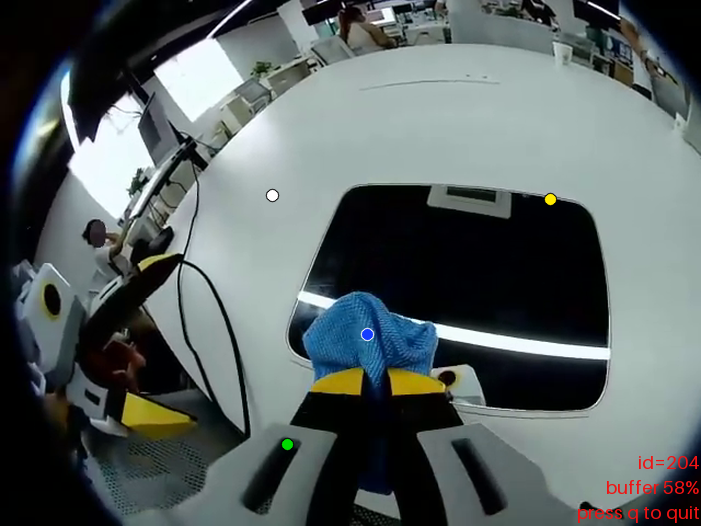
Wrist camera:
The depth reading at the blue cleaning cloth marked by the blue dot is 0.11 m.
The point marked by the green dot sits 0.05 m from the camera.
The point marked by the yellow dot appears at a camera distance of 0.14 m.
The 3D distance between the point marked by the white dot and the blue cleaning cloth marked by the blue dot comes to 0.25 m.
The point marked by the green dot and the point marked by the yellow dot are 0.23 m apart.
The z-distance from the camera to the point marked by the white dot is 0.28 m.
